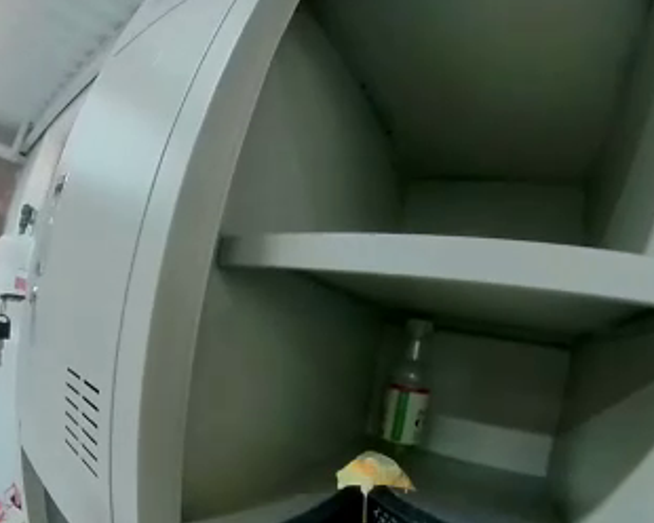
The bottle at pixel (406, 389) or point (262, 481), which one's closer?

Point (262, 481)

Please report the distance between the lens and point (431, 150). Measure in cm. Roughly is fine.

46 cm

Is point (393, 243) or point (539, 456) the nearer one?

Point (393, 243)

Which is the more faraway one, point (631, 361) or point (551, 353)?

Point (551, 353)

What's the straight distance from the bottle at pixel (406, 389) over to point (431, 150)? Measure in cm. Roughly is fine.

35 cm

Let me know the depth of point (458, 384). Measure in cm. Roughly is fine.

42 cm

